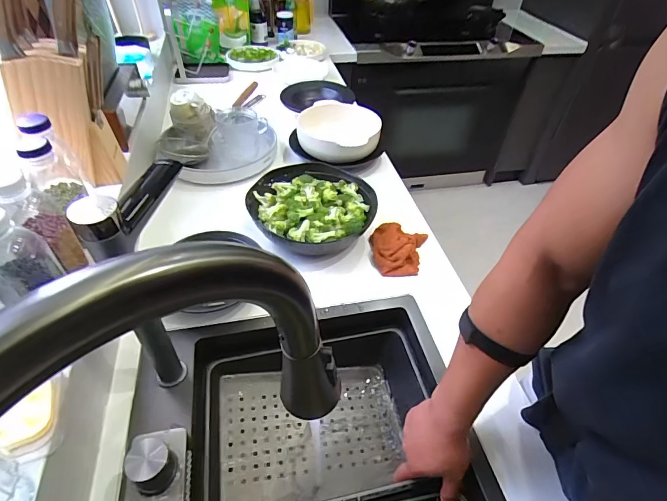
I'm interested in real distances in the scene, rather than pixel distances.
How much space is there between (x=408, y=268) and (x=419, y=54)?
1.363 m

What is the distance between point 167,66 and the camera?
129.2 centimetres

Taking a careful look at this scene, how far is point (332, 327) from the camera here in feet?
2.268

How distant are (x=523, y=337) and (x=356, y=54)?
1.551 metres

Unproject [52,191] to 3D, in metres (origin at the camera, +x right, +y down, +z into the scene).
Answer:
(-0.416, -0.087, 0.583)

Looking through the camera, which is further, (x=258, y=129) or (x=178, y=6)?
(x=178, y=6)

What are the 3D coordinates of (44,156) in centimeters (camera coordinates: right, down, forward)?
(-38.3, -12.5, 52.0)

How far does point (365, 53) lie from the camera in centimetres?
169.1

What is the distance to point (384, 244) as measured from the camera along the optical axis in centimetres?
75.8

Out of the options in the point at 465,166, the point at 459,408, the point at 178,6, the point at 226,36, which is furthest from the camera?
the point at 465,166

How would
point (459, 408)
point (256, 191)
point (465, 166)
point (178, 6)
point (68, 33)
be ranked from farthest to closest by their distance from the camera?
1. point (465, 166)
2. point (178, 6)
3. point (256, 191)
4. point (68, 33)
5. point (459, 408)

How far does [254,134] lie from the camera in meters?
1.025

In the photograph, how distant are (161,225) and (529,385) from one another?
2.901 ft

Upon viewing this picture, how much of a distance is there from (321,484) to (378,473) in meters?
0.091

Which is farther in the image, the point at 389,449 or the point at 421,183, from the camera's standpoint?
the point at 421,183

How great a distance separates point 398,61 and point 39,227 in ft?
5.284

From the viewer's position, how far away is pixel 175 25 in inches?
51.44

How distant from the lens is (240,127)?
1007mm

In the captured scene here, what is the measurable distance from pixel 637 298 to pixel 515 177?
7.939 feet

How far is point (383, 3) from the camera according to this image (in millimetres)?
1704

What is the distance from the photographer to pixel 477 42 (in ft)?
5.992

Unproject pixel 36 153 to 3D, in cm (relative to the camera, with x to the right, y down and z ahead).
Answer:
(-38.9, -12.8, 51.6)

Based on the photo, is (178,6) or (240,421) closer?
(240,421)
